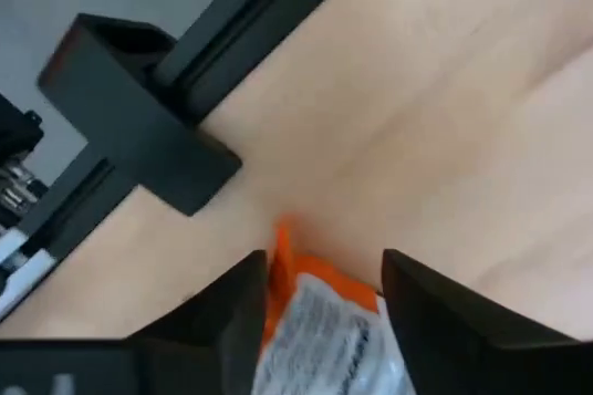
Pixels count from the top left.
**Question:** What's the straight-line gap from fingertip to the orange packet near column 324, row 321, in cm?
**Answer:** 1.7 cm

